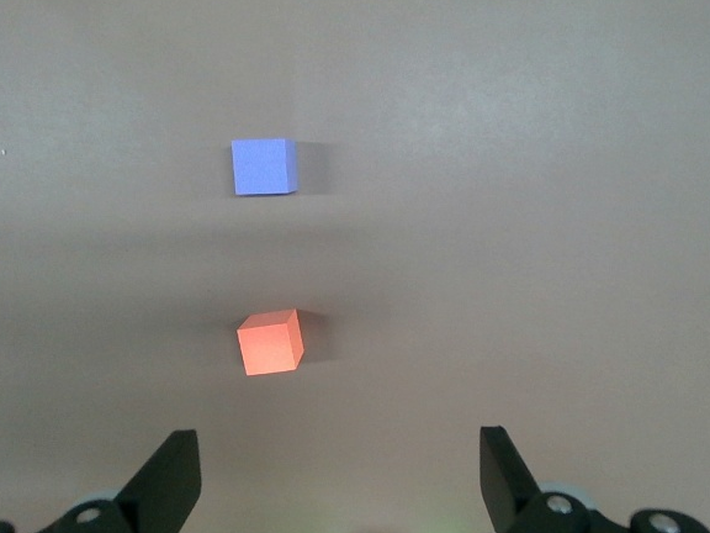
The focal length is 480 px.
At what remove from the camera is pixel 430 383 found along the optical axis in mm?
638

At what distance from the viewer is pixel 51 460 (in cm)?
70.1

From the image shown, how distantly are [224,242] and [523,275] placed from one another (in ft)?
1.252

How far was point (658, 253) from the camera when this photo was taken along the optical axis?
1.899 feet

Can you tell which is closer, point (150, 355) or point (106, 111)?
point (106, 111)

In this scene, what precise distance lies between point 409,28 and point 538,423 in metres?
0.531

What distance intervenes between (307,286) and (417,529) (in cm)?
39.3

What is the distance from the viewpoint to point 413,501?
2.227 feet

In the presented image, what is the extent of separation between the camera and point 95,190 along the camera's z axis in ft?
1.998

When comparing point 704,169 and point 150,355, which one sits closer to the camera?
point 704,169

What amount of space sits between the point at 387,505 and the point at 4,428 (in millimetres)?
557

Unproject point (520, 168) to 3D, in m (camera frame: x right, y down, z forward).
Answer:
(0.201, -0.119, 0.569)

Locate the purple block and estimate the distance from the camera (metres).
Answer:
(265, 167), 0.528 metres

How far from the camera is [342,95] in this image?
1.852ft

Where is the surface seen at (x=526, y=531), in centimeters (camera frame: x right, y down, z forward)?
(3.5, 5.4, 9.6)

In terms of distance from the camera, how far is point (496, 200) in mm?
579

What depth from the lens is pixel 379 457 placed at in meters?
0.667

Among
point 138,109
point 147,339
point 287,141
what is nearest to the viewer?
point 287,141
